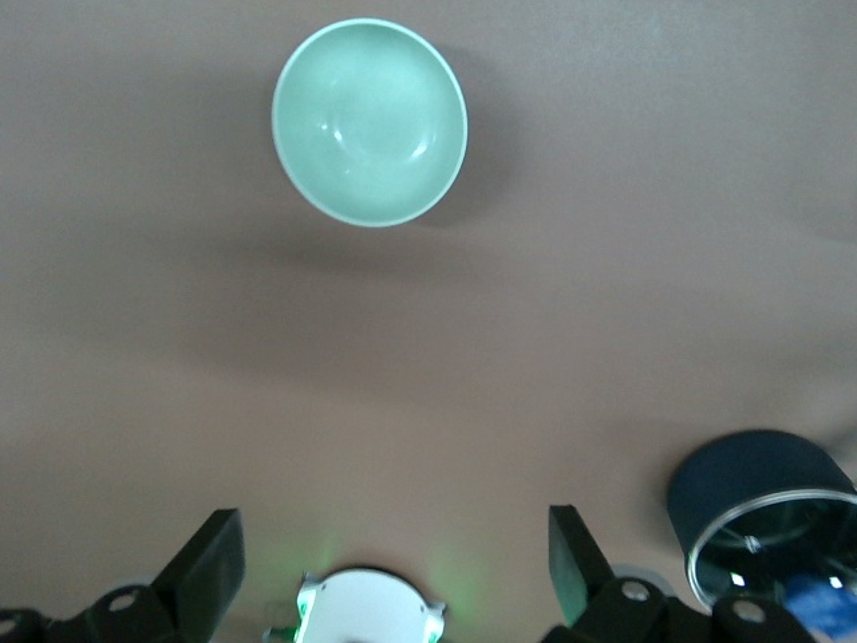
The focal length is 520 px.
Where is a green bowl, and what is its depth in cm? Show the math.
Pixel: (370, 113)
Edges: (272, 122), (466, 122)
Size in pixels = 466 - 272 = 194 px
True size: about 13.6 cm
Depth = focal length * true size / size in pixels = 520 * 13.6 / 194 = 36.5 cm
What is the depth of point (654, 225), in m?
0.412
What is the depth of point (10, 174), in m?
0.455
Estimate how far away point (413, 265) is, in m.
0.452
